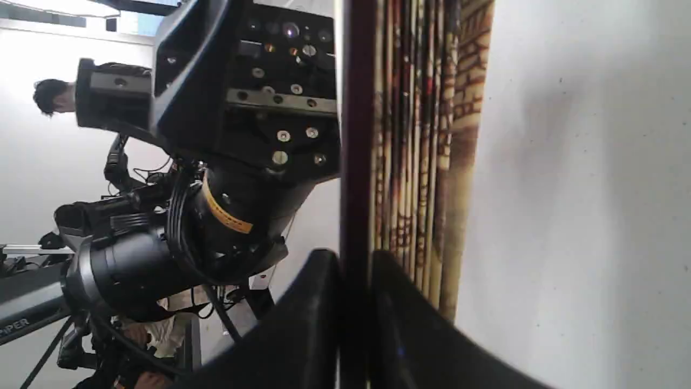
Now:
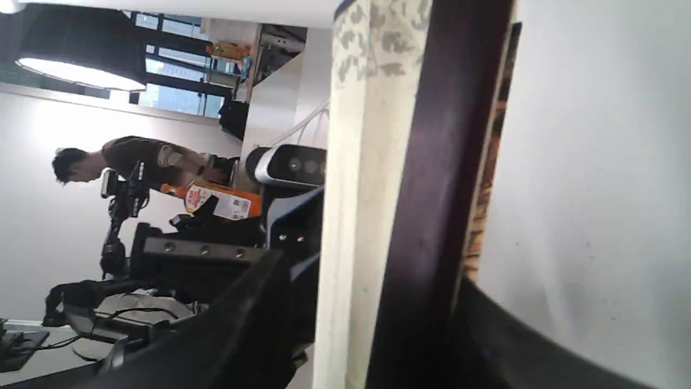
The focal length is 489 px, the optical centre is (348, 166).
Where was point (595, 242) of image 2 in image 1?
[566, 74]
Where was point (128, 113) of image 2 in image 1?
[107, 41]
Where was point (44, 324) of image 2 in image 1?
[43, 247]
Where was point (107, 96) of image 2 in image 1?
[83, 24]
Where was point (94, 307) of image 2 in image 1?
[89, 229]
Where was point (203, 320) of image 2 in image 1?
on the gripper
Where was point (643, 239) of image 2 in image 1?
[616, 58]
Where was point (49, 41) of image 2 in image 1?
out of view
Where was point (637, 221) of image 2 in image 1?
[610, 40]
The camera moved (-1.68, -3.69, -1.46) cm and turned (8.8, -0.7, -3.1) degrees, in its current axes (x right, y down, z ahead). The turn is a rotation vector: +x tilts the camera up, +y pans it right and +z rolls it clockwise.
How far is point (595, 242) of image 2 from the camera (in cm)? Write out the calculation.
Match in image 1: (566, 74)
Lens distortion: small
With the camera's turn undone = (566, 74) rotated by (-8.8, 0.7, 3.1) degrees = (572, 162)
Parallax in y = 162 - 242 = -80 px
Pixels from centre = 162 - 166 = -4 px
Depth = (focal length * move down - pixels from centre * move ahead) / parallax = (489 * (-3.69) - (-4) * (-1.46)) / (-80) = (-1804.41 - 5.84) / (-80) = -1810.25 / (-80) = 22.6 cm
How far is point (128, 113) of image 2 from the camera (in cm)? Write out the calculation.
Match in image 1: (107, 41)
Lens distortion: small
With the camera's turn undone = (107, 41) rotated by (-8.8, 0.7, 3.1) degrees = (126, 107)
Parallax in y = 107 - 113 = -6 px, too small to triangulate
Depth: about 348.4 cm
